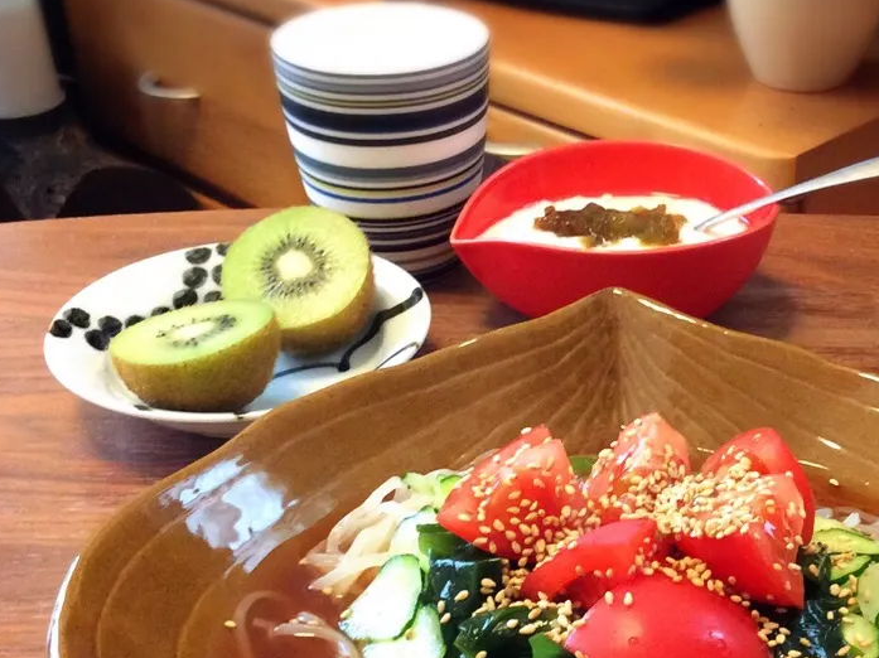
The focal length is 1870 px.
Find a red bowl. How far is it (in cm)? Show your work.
Position in the image: (599, 267)
Edge pixels: (450, 235), (776, 219)
Apparent size = √((776 - 450)² + (235 - 219)²) = 326 px
Actual size ≈ 11.7 cm
Depth = focal length × actual size / apparent size = 1870 × 11.7 / 326 = 67.1 cm
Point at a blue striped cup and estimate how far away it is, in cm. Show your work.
Position in the image: (389, 119)
Edge pixels: (358, 5), (429, 275)
Apparent size = √((429 - 358)² + (275 - 5)²) = 279 px
Actual size ≈ 10.7 cm
Depth = focal length × actual size / apparent size = 1870 × 10.7 / 279 = 71.7 cm
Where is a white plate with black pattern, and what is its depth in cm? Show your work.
Position in the image: (202, 285)
Edge pixels: (47, 338), (425, 334)
Apparent size = √((425 - 47)² + (338 - 334)²) = 378 px
Actual size ≈ 13.4 cm
Depth = focal length × actual size / apparent size = 1870 × 13.4 / 378 = 66.3 cm
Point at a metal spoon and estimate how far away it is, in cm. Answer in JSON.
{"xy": [835, 178], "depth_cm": 70.1}
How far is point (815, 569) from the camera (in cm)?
52.6
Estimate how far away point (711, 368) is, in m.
0.60
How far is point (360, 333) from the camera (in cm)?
66.9
